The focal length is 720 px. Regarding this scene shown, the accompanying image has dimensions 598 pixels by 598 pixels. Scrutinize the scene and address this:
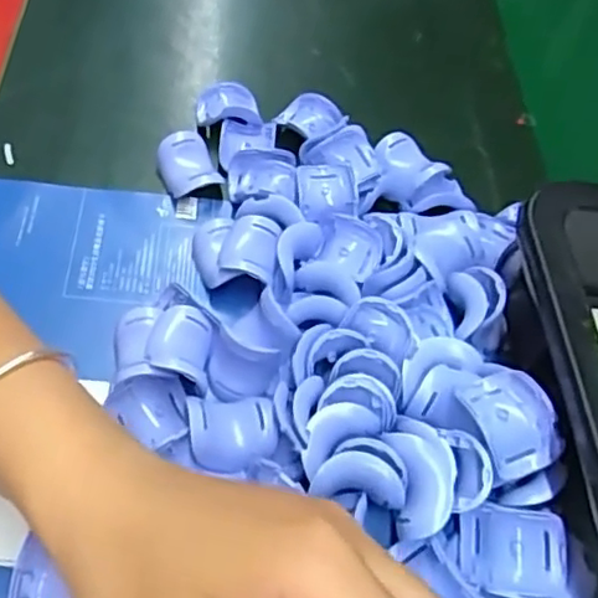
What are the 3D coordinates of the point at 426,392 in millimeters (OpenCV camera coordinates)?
(51, 36, 327)

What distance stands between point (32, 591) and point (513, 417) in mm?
199

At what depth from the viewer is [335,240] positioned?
0.37 m

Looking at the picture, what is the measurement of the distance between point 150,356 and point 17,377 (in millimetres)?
73

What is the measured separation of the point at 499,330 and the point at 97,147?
23.5 centimetres

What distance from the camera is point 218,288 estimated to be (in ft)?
1.16

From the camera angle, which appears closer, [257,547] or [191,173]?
[257,547]

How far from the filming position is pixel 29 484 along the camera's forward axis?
0.23 metres

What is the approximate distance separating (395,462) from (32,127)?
26.3 cm

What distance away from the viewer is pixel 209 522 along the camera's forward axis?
212 mm

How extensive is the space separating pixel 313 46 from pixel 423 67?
7.3 centimetres

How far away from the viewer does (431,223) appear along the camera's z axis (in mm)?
391

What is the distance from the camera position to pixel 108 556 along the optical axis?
0.695 feet

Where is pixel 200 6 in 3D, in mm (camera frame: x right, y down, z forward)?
(-67, -200, 461)

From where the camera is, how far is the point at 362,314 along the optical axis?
0.34m

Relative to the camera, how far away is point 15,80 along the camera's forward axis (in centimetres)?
40.6

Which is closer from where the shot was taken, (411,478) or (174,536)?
(174,536)

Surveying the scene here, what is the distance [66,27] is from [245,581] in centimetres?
36.9

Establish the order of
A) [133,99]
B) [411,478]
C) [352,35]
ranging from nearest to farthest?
[411,478], [133,99], [352,35]

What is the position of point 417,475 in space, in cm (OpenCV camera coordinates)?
(4.3, 6.5, 30.8)

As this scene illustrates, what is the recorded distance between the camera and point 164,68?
1.415 feet

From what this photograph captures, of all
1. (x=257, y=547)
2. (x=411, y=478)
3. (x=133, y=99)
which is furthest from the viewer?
(x=133, y=99)
